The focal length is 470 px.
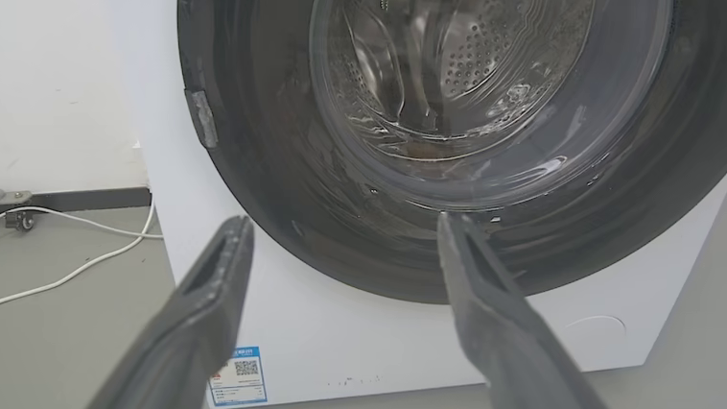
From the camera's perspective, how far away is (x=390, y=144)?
0.486m

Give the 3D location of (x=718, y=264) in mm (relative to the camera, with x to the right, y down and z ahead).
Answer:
(712, 120, 931)

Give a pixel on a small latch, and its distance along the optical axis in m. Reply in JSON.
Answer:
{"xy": [202, 120], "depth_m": 0.383}

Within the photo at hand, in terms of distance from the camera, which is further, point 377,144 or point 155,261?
point 155,261

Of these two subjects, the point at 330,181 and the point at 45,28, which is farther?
the point at 45,28

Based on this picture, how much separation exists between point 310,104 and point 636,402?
63.3cm

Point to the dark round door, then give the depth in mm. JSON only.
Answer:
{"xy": [723, 108], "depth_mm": 413}

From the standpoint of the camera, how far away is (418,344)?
611 mm

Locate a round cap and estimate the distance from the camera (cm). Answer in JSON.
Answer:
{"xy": [594, 326], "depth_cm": 63.4}

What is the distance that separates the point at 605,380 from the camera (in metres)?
0.702

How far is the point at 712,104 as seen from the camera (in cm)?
41.4

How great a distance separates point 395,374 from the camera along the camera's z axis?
25.29 inches

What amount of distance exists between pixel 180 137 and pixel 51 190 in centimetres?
92.8

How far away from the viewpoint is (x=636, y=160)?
0.450m

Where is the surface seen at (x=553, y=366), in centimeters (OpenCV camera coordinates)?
(2.8, 2.3, 6.8)

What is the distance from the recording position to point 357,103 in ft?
1.517

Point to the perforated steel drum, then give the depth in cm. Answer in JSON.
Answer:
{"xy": [483, 49], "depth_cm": 47.0}

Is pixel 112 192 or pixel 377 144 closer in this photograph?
pixel 377 144

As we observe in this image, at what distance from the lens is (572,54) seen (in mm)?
465

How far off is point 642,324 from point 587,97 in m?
0.362

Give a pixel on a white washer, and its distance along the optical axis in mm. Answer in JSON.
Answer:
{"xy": [321, 339], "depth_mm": 587}

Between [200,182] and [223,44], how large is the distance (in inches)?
5.58

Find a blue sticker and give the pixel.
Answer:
(237, 373)
